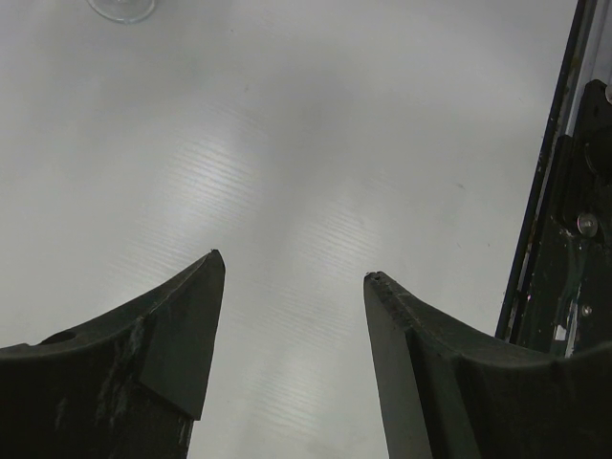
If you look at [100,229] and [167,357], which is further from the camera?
[100,229]

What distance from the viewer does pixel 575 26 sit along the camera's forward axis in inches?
18.88

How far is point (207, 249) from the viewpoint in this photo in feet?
1.000

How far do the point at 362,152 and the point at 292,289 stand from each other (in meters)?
0.146

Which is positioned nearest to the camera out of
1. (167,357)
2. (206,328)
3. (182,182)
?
(167,357)

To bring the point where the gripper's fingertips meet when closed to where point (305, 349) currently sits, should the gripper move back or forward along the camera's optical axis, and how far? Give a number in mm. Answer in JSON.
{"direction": "forward", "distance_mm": 169}

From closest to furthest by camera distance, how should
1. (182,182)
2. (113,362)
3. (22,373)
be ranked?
1. (22,373)
2. (113,362)
3. (182,182)

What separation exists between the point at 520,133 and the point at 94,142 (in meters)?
0.433

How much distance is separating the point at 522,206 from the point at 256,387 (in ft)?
1.103

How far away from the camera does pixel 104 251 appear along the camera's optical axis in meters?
0.283

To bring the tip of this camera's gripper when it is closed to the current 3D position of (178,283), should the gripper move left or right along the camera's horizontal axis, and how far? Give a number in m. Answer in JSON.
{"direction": "left", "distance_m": 0.035}

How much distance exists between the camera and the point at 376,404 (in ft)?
1.082

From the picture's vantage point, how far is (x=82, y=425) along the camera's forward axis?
0.061 metres

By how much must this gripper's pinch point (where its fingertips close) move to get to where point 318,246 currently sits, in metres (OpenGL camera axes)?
(0.016, 0.008, -0.184)

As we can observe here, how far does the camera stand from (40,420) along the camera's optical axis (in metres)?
0.054

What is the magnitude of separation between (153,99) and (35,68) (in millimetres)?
87

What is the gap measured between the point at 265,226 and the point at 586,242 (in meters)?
0.372

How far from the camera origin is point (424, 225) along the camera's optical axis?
14.49 inches

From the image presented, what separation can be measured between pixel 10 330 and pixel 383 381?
27.0cm

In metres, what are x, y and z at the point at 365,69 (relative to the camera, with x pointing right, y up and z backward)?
(0.057, 0.164, -0.372)

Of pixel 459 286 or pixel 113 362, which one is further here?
pixel 459 286

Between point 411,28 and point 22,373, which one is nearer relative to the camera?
point 22,373

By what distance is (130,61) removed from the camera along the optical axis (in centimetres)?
30.7

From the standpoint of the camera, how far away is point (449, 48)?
1.340 feet

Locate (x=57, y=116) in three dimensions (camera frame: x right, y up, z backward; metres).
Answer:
(-0.194, 0.091, -0.286)

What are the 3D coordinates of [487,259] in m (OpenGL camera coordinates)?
(0.185, -0.026, -0.386)

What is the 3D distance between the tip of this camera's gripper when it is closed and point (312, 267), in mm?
180
